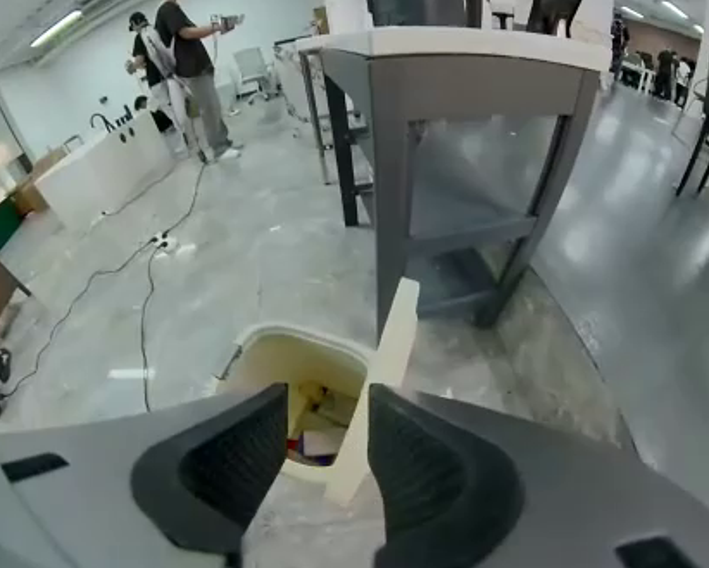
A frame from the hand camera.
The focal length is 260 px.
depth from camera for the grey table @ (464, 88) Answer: 26.8 cm
